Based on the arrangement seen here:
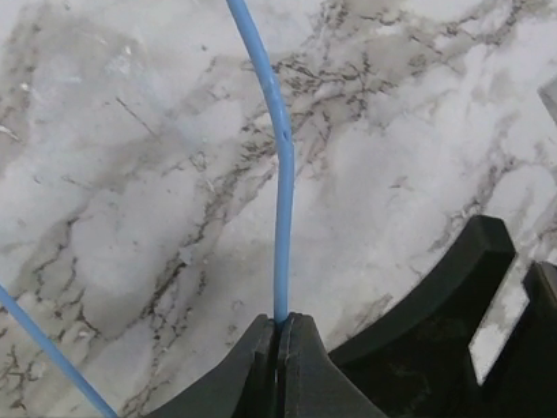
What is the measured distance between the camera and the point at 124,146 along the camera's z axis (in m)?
0.23

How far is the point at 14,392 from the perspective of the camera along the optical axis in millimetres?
213

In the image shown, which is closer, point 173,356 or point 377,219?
point 173,356

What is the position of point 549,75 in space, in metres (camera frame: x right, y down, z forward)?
(0.199, -0.097, 0.389)

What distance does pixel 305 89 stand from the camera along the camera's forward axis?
0.28 meters

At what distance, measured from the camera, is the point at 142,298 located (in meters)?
0.24

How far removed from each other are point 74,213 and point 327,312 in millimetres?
141

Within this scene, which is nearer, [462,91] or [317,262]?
[317,262]

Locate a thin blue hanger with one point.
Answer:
[283,198]

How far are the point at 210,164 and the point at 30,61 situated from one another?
8.3 cm

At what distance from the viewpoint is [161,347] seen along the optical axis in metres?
0.24

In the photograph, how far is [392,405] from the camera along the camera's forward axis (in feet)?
0.58

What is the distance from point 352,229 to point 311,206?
0.03 meters

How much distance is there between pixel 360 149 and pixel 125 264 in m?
0.14

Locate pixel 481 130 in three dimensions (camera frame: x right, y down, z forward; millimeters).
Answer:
(134, -52, 352)

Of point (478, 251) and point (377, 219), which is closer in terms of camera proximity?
point (478, 251)

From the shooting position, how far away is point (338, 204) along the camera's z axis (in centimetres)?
29.4

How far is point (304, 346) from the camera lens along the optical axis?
0.366 feet
